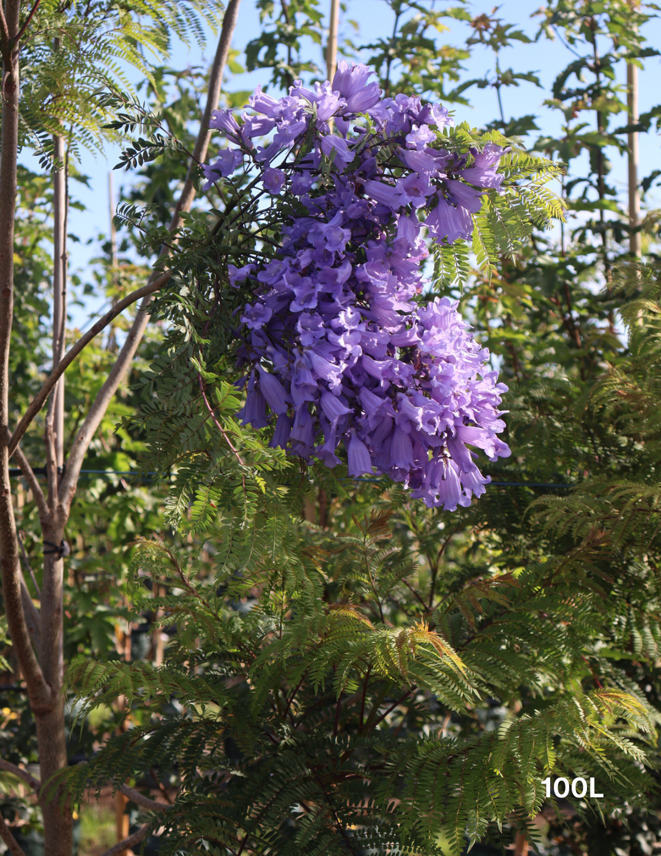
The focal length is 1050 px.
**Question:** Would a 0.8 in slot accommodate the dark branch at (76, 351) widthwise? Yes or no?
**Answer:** yes

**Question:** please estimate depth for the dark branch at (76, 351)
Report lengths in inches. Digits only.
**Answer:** 38

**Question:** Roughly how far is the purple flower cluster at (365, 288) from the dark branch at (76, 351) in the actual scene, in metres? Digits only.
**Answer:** 0.29

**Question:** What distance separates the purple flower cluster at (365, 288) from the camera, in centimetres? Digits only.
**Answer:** 85

